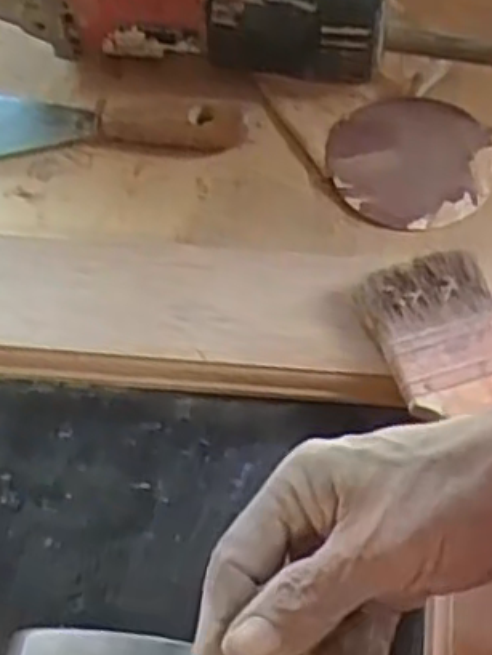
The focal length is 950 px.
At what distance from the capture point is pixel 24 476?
457 millimetres

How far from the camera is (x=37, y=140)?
1.977ft

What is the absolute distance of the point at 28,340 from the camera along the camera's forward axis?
48.3 cm

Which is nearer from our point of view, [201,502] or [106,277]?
[201,502]

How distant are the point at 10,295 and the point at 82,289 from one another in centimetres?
3.6

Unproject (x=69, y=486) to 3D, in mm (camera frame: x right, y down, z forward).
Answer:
(-83, 76, 454)

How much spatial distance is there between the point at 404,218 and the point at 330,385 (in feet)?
0.440

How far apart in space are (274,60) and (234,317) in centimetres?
19.1

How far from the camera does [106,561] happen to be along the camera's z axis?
42.9cm

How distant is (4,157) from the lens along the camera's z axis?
1.966 ft

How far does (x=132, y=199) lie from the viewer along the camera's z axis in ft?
1.881

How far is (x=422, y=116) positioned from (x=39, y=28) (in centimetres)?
23.2

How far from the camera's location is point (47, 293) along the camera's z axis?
50.0cm

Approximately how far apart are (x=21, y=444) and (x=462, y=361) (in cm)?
21.4

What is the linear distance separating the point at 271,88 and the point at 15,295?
212 mm

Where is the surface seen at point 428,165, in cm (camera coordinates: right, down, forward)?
(10.7, -9.3, 56.2)

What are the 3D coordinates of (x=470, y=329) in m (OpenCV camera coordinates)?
(0.108, 0.001, 0.450)

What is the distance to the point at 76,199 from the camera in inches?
22.78

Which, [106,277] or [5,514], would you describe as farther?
[106,277]

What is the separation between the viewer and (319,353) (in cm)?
46.4
